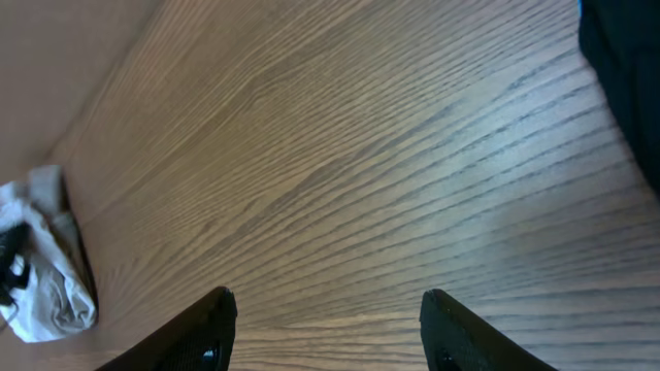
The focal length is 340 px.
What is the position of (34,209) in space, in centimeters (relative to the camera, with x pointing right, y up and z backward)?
(-47.5, -4.2, -53.7)

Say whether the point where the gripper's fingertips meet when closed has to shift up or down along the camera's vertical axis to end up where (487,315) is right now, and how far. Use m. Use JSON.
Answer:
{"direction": "down", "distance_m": 0.047}

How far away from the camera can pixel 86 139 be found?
52.5 centimetres

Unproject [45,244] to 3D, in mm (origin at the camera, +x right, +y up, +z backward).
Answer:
(-450, -97, -530)

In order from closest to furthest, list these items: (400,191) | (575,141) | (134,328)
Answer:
(575,141) < (400,191) < (134,328)

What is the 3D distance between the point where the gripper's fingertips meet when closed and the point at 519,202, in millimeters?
148

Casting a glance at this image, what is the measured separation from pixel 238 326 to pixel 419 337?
0.649 ft

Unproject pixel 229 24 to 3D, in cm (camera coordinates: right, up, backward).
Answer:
(-9.2, 15.1, -31.4)

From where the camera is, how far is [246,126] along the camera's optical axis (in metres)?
0.312

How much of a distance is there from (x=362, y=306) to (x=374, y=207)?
0.259 ft

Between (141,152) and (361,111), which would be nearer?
(361,111)

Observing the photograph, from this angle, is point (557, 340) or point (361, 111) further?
point (361, 111)

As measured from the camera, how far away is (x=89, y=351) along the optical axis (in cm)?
59.6

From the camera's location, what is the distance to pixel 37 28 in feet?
1.198

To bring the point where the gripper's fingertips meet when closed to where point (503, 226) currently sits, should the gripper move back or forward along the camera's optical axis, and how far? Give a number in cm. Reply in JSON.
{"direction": "forward", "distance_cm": 10.1}

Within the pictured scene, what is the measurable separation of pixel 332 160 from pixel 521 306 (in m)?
0.157

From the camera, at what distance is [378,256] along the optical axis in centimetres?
24.5

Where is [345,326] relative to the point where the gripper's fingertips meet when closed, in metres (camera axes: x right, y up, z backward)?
(0.015, -0.080, -0.174)

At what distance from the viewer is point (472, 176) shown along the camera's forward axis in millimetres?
203

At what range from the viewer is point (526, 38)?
18.1 centimetres

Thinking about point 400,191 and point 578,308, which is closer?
point 578,308

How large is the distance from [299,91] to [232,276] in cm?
20.1

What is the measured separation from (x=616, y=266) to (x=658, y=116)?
0.261 feet

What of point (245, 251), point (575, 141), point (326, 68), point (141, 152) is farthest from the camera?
point (141, 152)

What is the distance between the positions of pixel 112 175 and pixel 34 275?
0.229 m

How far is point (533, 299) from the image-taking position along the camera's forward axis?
0.190 metres

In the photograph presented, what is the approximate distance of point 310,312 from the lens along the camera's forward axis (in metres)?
0.288
